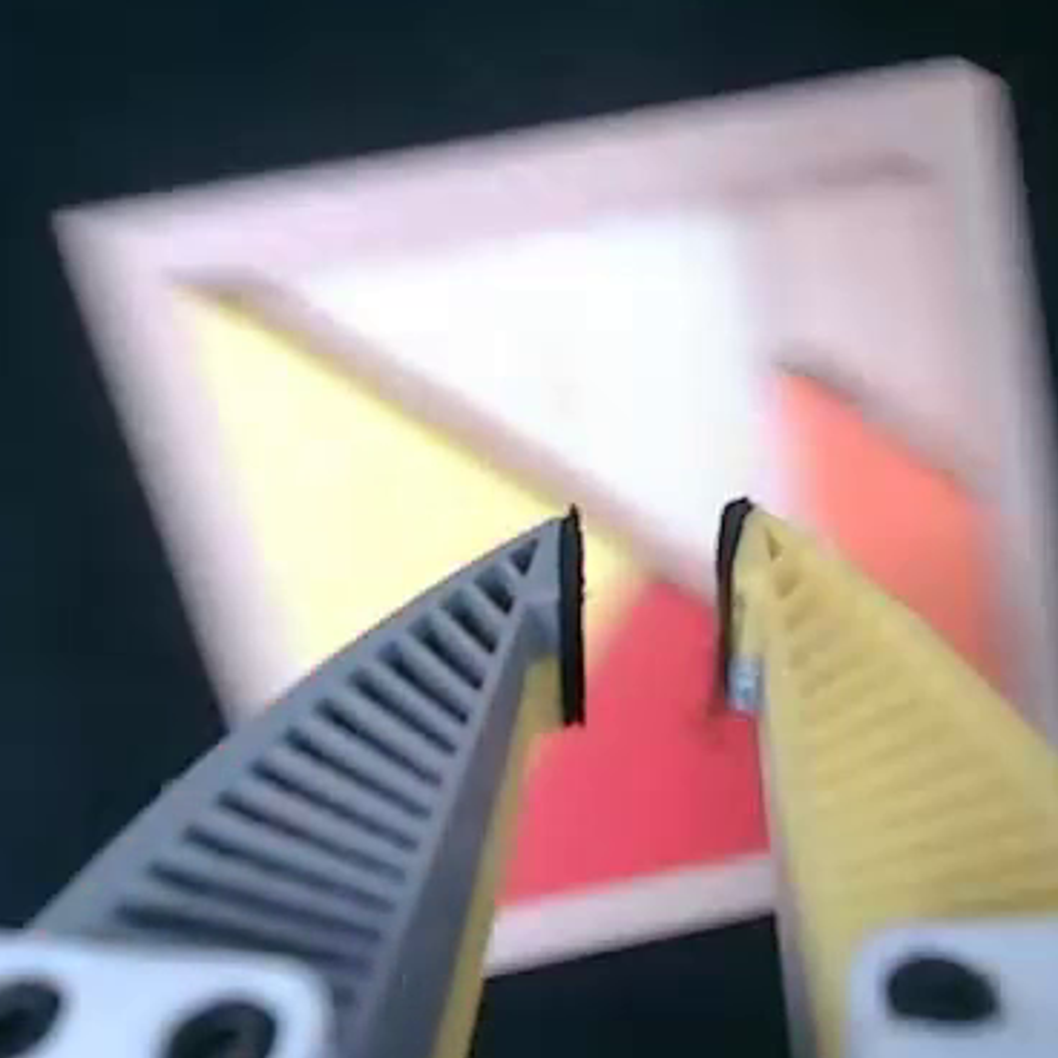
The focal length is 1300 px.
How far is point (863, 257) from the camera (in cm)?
18.2
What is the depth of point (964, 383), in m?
0.187
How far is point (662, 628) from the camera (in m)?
0.192
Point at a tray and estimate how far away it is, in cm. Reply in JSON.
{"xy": [533, 171], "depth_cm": 17.6}
